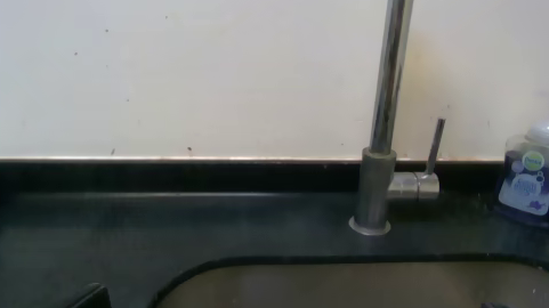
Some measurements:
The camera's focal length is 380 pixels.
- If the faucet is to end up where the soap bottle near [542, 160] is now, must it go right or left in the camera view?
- Right.
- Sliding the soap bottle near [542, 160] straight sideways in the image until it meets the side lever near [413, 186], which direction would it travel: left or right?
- Left.
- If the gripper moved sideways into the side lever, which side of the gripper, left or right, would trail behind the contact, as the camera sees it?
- Left.
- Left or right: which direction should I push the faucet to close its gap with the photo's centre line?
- Left.
